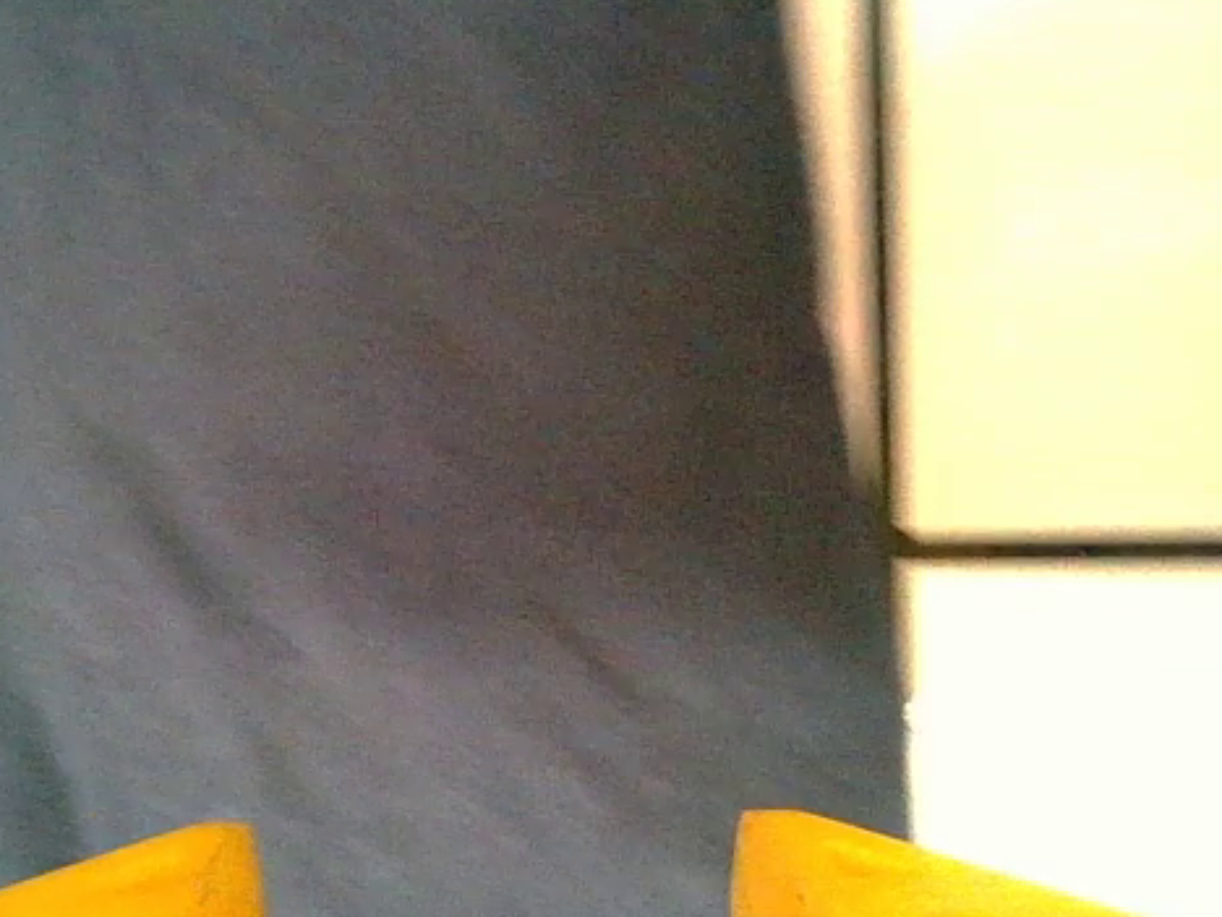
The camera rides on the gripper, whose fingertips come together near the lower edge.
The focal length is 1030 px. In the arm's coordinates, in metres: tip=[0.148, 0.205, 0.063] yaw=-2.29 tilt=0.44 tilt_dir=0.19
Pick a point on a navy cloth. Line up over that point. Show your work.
Navy cloth: at (345, 380)
Where the gripper would land: (625, 669)
Offset right in the picture ≈ -0.039 m
Offset up in the picture ≈ 0.039 m
Picture right, in the arm's axes = (cos(yaw), sin(yaw)) = (cos(-2.29), sin(-2.29)) = (-0.659, -0.752)
Picture up, in the arm's axes = (-sin(yaw), cos(yaw)) = (0.752, -0.659)
Move = offset right * picture right + offset up * picture up = -0.039 * (-0.659, -0.752) + 0.039 * (0.752, -0.659) = (0.055, 0.004) m
Target = tip + move = (0.148, 0.205) + (0.055, 0.004) = (0.203, 0.209) m
Length of the move = sqrt(0.055^2 + 0.004^2) = 0.055 m
Lined up already (within 0.02 m)? 0.055 >= 0.02, so no
